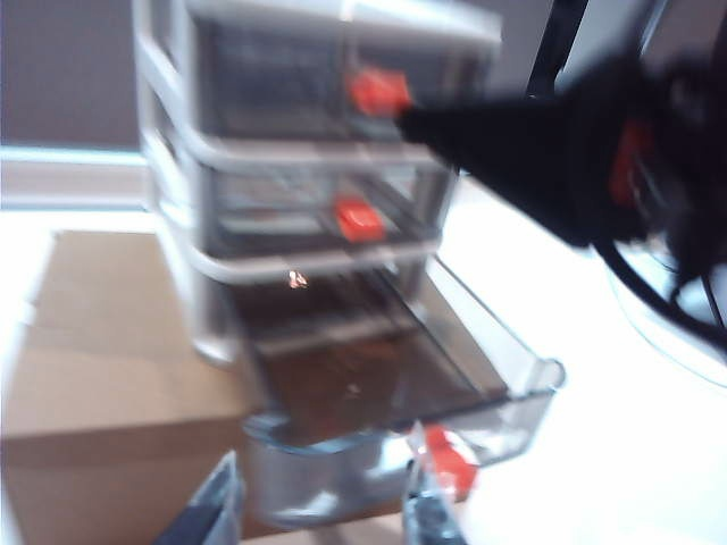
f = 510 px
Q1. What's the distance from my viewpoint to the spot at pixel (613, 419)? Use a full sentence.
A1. The distance from the camera to the spot at pixel (613, 419) is 400 millimetres.

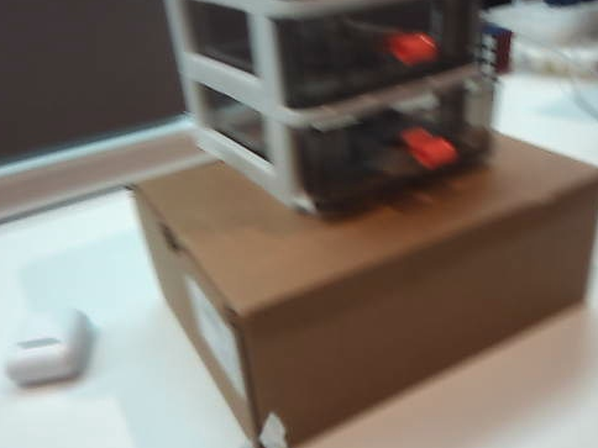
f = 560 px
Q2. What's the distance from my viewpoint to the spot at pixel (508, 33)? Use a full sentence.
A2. The distance from the camera to the spot at pixel (508, 33) is 841 millimetres.

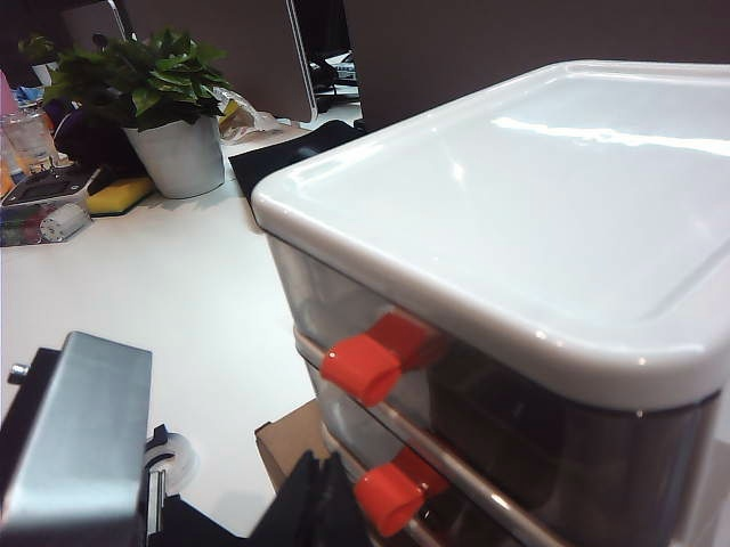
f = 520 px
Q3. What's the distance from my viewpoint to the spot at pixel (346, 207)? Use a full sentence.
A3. The distance from the camera to the spot at pixel (346, 207) is 136 millimetres.

